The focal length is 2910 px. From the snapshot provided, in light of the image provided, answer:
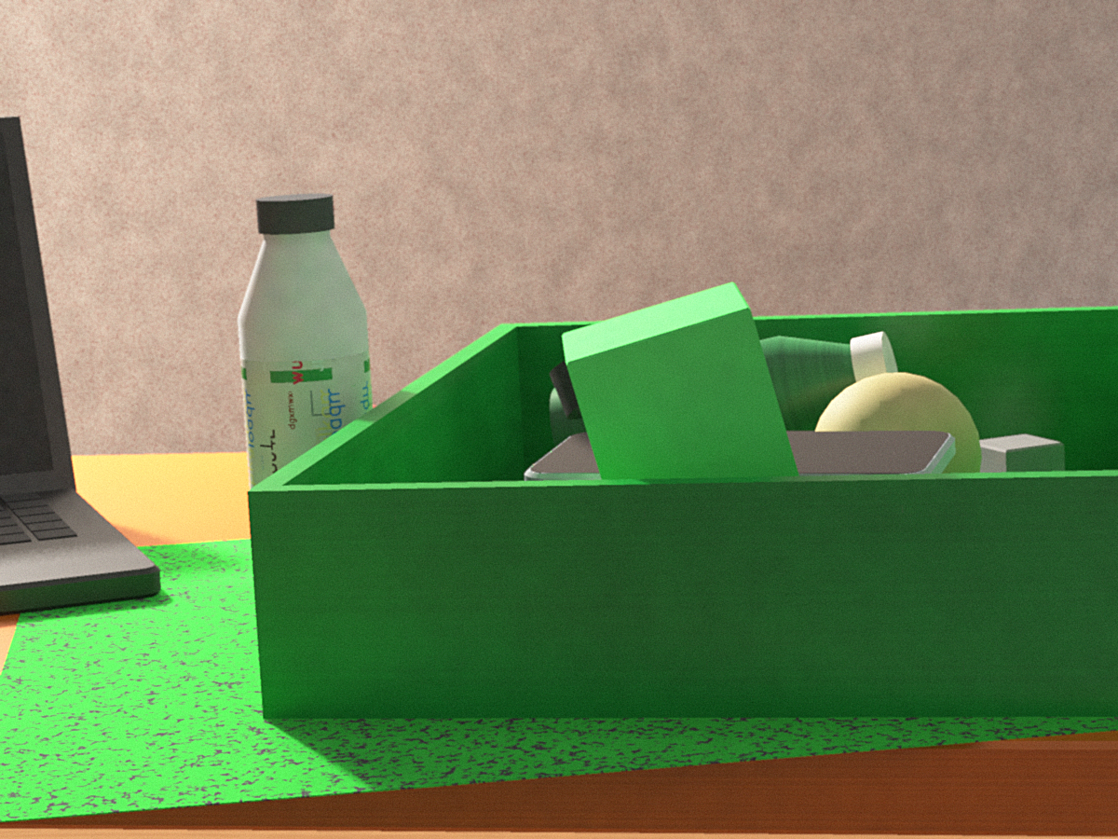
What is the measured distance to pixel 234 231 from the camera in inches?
183.01

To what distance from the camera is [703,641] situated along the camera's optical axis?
2.984 ft

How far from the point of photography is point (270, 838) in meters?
3.204

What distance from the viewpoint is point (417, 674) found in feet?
3.046

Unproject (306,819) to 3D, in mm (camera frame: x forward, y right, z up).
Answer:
(916, -80, -126)

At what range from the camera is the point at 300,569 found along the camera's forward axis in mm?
930

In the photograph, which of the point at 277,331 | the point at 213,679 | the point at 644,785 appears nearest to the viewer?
the point at 644,785

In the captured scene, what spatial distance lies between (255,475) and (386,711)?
224 mm

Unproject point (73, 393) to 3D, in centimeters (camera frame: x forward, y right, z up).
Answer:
(448.8, -75.0, 4.0)

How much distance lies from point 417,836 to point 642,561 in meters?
2.317

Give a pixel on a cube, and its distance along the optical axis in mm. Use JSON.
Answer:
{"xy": [679, 391], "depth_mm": 937}

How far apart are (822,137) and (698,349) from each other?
15.005ft

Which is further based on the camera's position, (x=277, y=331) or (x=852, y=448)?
(x=277, y=331)

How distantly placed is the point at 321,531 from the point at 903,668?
189 mm

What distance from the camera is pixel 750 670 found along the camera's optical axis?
0.908 m

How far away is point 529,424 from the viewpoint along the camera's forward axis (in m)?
1.313

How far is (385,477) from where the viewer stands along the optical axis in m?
1.068

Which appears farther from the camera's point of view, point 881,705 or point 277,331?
point 277,331
